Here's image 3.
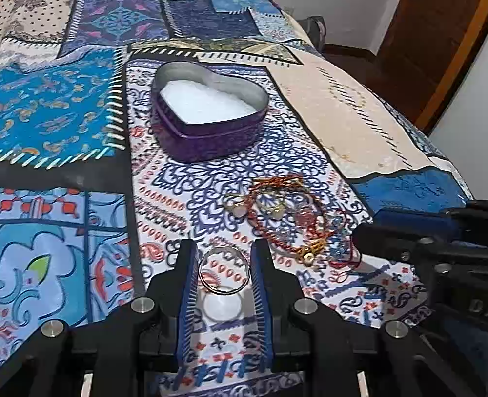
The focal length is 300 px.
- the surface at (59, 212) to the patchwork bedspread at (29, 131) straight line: 10.0 cm
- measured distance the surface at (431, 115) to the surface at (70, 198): 135.1 cm
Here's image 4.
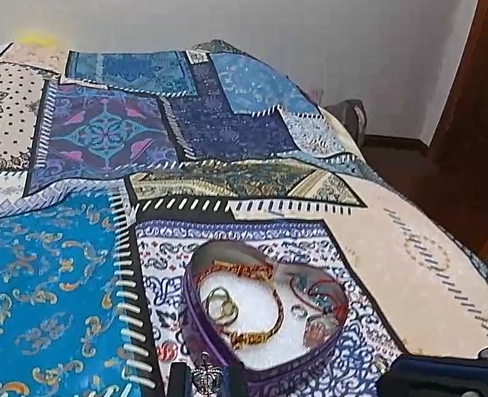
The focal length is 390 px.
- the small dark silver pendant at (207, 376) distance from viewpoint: 19.1 cm
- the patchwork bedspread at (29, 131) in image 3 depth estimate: 20.1 cm
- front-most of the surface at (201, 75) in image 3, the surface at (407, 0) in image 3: The surface at (201, 75) in image 3
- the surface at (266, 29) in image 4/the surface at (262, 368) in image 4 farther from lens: The surface at (266, 29) in image 4
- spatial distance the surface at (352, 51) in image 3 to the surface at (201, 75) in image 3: 217.1 cm
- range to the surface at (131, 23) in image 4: 130.8 cm
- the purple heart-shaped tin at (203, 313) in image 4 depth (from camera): 19.5 cm
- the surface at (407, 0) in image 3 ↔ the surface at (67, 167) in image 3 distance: 229.0 cm
